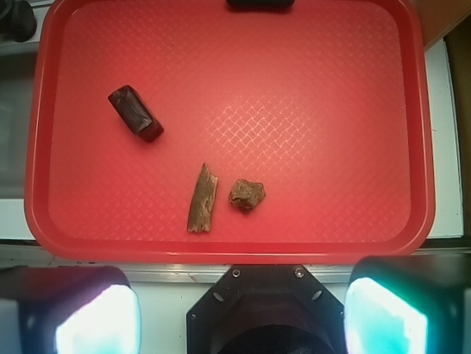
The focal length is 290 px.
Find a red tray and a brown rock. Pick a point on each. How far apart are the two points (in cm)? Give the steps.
Red tray: at (411, 140), depth: about 30.3 cm
Brown rock: at (247, 193), depth: about 28.8 cm
Offset in the image plane: about 19.0 cm
Depth offset = 30.3 - 28.8 = 1.5 cm
Straight-line distance = sqrt(offset in the image plane^2 + depth offset^2) = sqrt(19.0^2 + 1.5^2) = 19.1 cm
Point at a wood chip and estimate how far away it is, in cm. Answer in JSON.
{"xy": [202, 199], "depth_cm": 29.4}
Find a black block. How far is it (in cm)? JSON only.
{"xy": [135, 112], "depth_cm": 27.9}
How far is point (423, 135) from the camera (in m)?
0.292
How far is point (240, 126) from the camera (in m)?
0.306
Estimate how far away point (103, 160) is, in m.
0.303
